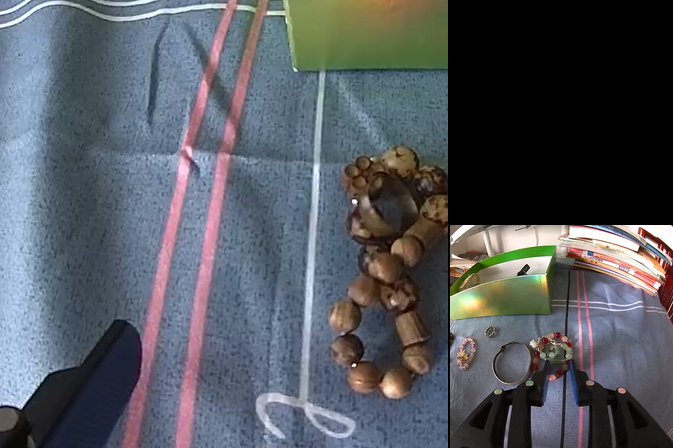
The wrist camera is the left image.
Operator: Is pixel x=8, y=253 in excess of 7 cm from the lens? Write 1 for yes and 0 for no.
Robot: 1
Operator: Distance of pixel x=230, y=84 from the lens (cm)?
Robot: approximately 17.8 cm
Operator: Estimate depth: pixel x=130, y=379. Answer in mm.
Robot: approximately 109 mm
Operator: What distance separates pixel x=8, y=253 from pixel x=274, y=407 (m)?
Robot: approximately 0.109 m
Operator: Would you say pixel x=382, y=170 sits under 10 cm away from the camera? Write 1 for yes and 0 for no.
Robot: 0
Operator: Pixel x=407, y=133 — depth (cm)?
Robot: approximately 14.9 cm
